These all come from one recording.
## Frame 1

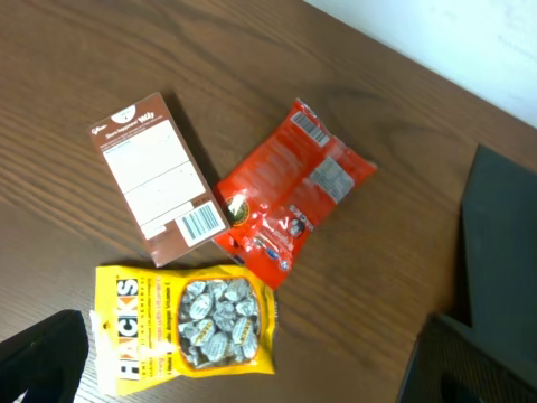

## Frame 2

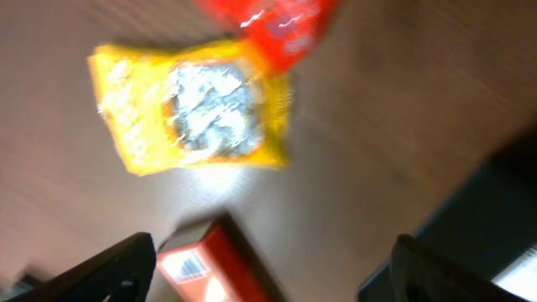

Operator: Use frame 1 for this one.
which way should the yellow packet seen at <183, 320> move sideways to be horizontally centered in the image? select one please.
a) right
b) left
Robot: a)
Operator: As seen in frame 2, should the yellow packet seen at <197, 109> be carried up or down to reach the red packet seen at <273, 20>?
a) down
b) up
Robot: b)
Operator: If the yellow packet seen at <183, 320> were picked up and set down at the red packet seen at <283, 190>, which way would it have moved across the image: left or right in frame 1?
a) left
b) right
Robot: b)
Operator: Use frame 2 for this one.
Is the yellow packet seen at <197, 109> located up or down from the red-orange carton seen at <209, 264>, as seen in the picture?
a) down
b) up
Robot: b)
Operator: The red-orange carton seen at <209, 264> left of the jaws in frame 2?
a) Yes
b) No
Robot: a)
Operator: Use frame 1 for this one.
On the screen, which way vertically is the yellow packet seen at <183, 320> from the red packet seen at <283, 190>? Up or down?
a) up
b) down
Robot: b)
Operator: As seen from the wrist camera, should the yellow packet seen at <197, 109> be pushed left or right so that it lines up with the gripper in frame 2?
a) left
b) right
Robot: b)
